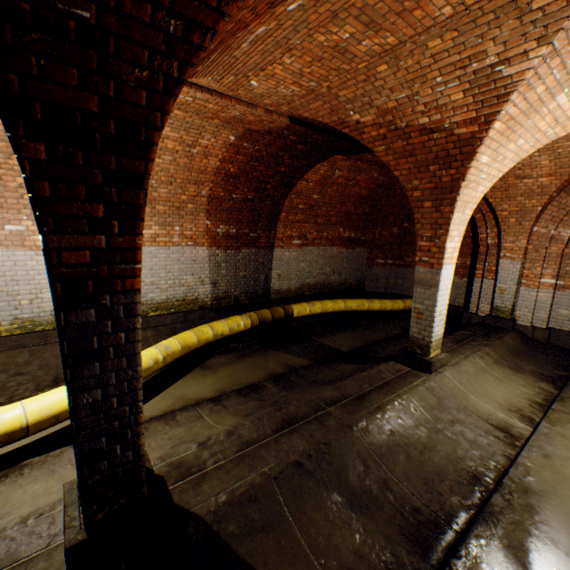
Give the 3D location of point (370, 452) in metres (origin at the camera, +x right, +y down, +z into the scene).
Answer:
(1.00, 1.95, 3.32)

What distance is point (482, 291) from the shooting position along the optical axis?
8.41 metres

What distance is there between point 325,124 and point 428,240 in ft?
8.99

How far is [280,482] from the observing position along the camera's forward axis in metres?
2.74

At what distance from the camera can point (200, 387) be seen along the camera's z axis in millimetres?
5109

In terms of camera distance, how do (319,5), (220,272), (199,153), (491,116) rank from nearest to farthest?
(319,5), (491,116), (199,153), (220,272)

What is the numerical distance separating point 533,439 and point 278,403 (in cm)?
372

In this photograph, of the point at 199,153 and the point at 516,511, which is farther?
the point at 199,153

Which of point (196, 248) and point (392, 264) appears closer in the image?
point (196, 248)

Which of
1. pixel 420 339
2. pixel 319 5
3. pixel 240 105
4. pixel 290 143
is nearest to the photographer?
pixel 319 5

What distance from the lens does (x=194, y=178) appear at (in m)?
6.49

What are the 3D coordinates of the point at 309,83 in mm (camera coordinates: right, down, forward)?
(342, -2817, 3980)

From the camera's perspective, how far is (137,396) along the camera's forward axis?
207cm

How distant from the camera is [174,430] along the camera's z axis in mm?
3758

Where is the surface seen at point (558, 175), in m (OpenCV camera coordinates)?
(6.02, -2.40, 6.26)

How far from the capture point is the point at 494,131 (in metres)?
3.62

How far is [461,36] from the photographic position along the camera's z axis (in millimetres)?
2857

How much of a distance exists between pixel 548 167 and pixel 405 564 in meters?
7.86

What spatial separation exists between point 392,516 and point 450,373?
10.1ft

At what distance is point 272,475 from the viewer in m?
2.77

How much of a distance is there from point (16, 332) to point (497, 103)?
8.39 meters

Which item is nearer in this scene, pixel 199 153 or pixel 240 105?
pixel 240 105

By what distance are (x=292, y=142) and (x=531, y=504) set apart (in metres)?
6.80
